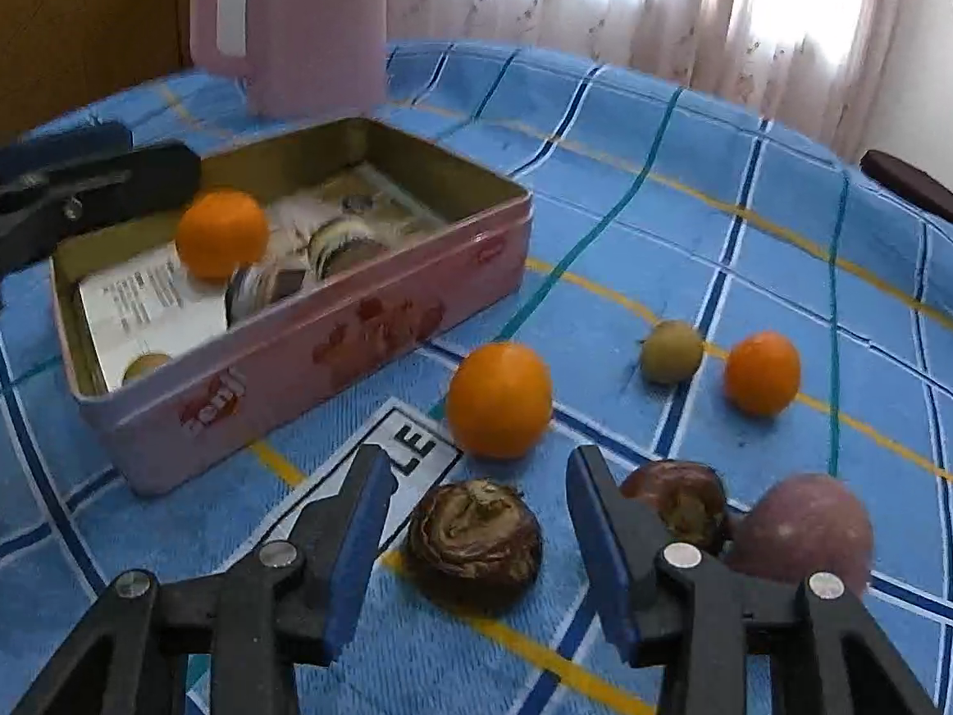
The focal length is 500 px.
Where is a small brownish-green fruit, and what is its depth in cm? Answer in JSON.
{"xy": [672, 349], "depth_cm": 18.9}
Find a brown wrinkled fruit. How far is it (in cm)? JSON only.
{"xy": [476, 542], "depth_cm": 12.2}
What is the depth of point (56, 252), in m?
0.190
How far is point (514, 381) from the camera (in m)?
0.155
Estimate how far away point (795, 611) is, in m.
0.061
